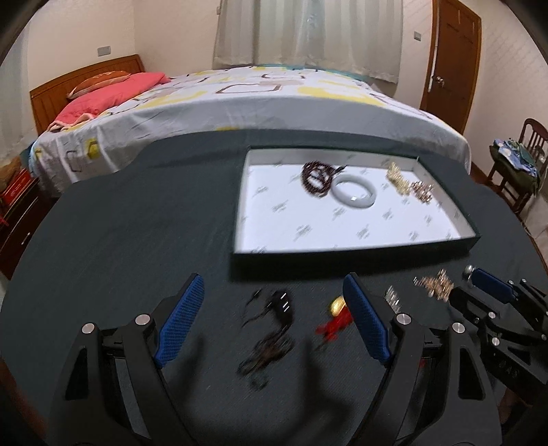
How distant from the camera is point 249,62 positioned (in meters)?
1.456

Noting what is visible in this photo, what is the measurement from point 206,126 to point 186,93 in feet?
0.928

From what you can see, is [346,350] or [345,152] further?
[345,152]

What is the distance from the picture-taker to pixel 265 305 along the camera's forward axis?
0.177 meters

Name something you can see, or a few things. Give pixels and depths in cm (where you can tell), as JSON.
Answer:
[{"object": "pale jade bangle", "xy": [354, 193]}, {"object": "wooden door", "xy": [451, 55]}, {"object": "dark cloth", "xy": [120, 240], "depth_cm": 22.3}, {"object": "gold chain", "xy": [433, 284]}, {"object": "bed", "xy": [239, 100], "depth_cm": 49.6}, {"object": "dark red bead string", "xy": [316, 175]}]

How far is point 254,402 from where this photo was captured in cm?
11.6

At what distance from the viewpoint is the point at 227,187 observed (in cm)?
30.1

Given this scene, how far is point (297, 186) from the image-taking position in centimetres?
30.1

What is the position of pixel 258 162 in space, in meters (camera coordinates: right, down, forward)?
(-0.026, -0.098, 0.340)

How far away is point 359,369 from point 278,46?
1.977m

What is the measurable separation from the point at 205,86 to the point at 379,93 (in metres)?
0.795

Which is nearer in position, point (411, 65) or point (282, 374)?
point (282, 374)

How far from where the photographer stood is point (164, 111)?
1.661 ft

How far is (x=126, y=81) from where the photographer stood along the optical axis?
2.934 feet

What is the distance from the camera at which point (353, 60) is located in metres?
1.324

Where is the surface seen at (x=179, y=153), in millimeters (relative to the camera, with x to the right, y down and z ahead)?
(-205, -148, 408)

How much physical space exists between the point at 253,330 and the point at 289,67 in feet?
6.265

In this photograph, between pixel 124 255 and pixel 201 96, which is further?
pixel 201 96
